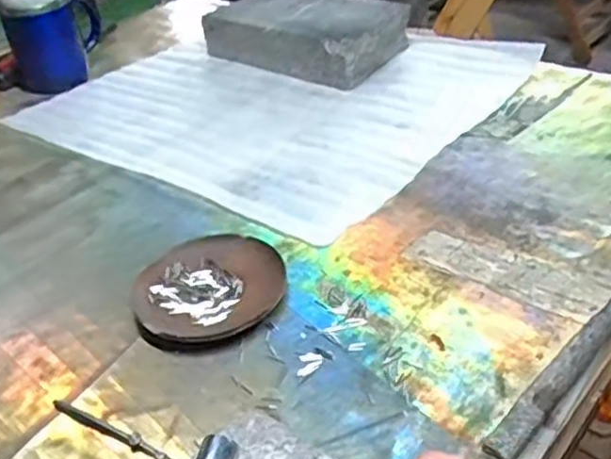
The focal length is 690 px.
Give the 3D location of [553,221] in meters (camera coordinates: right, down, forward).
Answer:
(0.204, -0.006, 0.566)

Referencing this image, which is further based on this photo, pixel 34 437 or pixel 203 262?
pixel 203 262

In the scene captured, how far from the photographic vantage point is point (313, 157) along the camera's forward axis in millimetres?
678

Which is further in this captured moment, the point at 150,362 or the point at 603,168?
the point at 603,168

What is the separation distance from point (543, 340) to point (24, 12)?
0.734m

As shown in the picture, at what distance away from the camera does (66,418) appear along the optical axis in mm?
444

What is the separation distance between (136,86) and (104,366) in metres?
0.485

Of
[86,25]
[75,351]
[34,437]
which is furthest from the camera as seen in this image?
[86,25]

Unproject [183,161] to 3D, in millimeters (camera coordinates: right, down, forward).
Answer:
(-125, -69, 705)

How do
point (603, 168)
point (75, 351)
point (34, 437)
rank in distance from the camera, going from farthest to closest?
point (603, 168), point (75, 351), point (34, 437)

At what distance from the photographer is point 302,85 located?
0.830 metres

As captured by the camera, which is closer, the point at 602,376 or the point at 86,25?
the point at 602,376

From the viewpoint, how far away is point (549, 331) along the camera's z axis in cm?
46.7

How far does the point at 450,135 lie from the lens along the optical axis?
700 mm

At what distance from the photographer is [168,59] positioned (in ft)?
3.119

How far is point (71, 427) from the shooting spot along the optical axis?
43.9cm

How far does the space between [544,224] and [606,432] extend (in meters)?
0.604

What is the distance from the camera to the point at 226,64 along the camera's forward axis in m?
0.910

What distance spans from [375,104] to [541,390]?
0.423 metres

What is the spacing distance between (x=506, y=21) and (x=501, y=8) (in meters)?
0.050

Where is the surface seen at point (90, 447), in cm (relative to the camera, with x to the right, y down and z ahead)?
(-13.2, 13.4, 42.5)

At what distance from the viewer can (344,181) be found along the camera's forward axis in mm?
640

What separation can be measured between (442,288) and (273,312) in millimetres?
127
